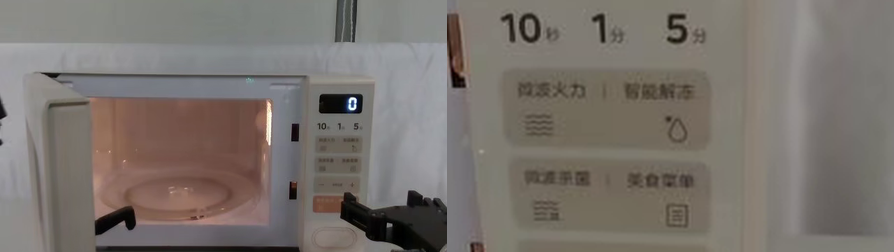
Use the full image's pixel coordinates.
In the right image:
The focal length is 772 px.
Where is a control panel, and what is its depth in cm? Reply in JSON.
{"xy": [606, 157], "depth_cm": 21.9}
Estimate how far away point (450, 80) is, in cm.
21.8
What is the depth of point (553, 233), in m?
0.230
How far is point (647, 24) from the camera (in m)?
0.205
